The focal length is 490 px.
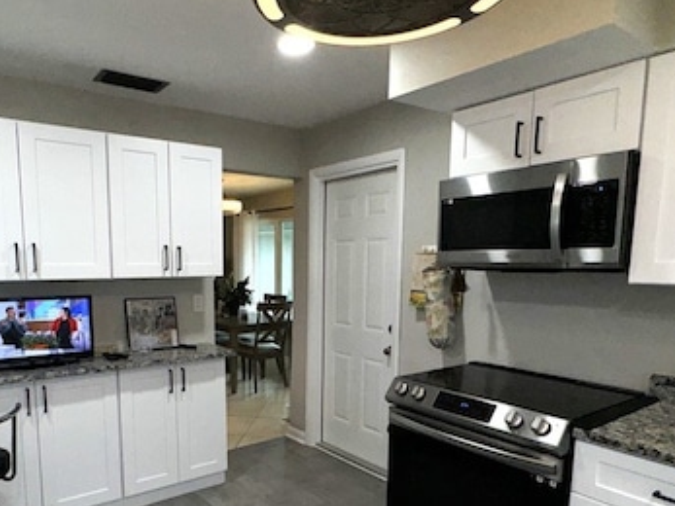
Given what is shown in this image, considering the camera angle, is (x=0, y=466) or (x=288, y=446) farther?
(x=288, y=446)

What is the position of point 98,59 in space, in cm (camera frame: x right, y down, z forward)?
(-129, -100, 261)

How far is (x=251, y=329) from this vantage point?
574 centimetres

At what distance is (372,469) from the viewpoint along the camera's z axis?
11.2 ft

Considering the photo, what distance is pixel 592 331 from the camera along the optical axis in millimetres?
2429

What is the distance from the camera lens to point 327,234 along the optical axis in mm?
3919

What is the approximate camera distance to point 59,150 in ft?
8.67

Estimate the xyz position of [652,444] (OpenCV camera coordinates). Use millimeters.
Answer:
(981, 626, 1641)

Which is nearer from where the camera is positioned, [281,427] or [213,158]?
[213,158]

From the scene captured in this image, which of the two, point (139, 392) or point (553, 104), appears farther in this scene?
point (139, 392)

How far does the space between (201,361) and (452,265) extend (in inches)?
64.9

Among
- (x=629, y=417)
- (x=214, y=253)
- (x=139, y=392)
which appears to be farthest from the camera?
(x=214, y=253)

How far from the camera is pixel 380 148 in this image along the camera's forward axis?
11.5ft

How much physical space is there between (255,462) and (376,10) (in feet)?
10.6

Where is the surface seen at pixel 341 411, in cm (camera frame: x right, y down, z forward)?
(1, 126, 373)

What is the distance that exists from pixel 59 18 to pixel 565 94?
2.17 meters

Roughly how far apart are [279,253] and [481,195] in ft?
18.4

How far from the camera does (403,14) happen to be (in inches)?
50.2

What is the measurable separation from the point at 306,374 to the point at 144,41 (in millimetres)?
2621

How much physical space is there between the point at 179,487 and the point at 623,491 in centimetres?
245

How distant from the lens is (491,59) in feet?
6.84

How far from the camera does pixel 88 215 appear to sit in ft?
8.95

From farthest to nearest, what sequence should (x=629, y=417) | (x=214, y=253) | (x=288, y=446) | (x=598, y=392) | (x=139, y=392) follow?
(x=288, y=446)
(x=214, y=253)
(x=139, y=392)
(x=598, y=392)
(x=629, y=417)
